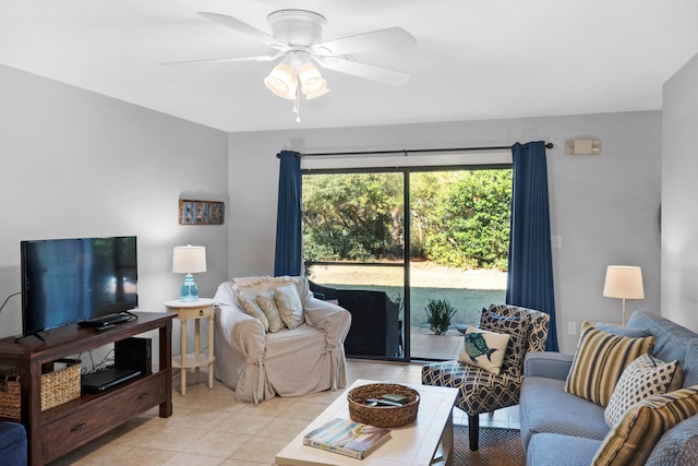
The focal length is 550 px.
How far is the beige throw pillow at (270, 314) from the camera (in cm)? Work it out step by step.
Edges: (263, 292), (276, 332)
Actual span ≈ 36.0 cm
Span in pixels = √((276 - 263)² + (332 - 292)²) = 42 px
Depth = focal length × actual span / span in pixels = 550 × 36.0 / 42 = 471.4 cm
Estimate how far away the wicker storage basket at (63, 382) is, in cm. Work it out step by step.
Edges: (61, 360), (60, 405)
Actual span ≈ 25.6 cm
Span in pixels = √((61 - 60)² + (405 - 360)²) = 45 px
Depth = focal length × actual span / span in pixels = 550 × 25.6 / 45 = 312.9 cm
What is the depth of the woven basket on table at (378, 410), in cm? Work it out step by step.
Edges: (347, 401), (418, 409)
Actual span ≈ 34.1 cm
Span in pixels = √((418 - 347)² + (409 - 401)²) = 71 px
Depth = focal length × actual span / span in pixels = 550 × 34.1 / 71 = 264.2 cm
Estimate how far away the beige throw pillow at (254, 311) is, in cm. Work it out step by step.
Edges: (246, 291), (265, 332)
Actual span ≈ 37.7 cm
Span in pixels = √((265 - 246)² + (332 - 291)²) = 45 px
Depth = focal length × actual span / span in pixels = 550 × 37.7 / 45 = 460.8 cm
